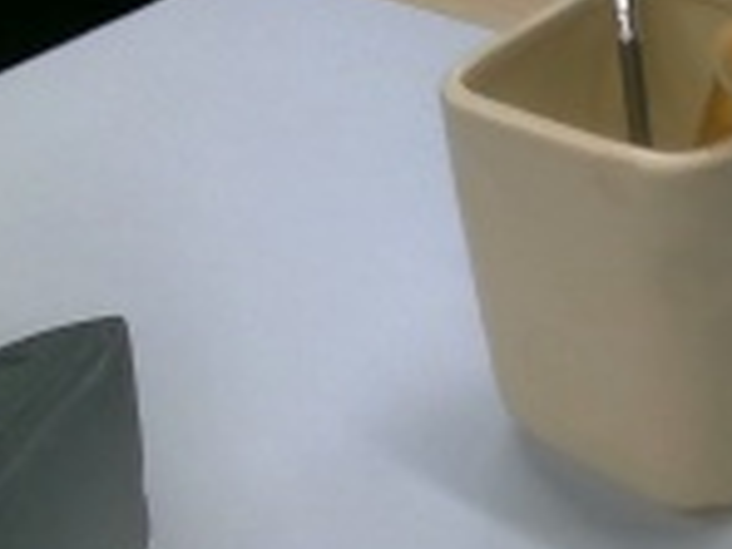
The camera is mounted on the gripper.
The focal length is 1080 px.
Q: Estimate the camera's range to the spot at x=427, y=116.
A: approx. 47.0 cm
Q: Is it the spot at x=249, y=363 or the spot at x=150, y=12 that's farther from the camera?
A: the spot at x=150, y=12
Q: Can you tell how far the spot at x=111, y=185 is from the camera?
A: approx. 47.9 cm
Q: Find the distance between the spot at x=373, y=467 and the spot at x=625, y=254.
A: approx. 11.9 cm
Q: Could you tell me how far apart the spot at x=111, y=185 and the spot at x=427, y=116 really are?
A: approx. 13.9 cm
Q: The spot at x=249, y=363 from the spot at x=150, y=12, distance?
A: approx. 34.0 cm
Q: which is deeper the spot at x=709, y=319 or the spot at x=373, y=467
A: the spot at x=373, y=467
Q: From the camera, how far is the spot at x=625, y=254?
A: approx. 22.0 cm
